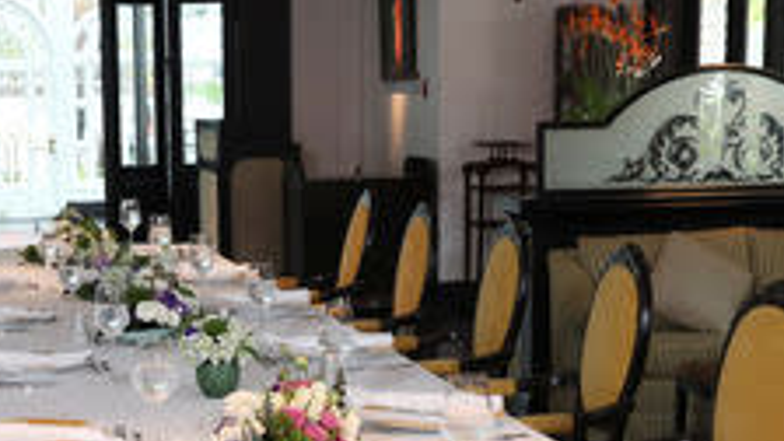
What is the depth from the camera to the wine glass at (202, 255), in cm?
603.5
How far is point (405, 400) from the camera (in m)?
3.422
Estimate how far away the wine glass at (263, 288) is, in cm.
483.2
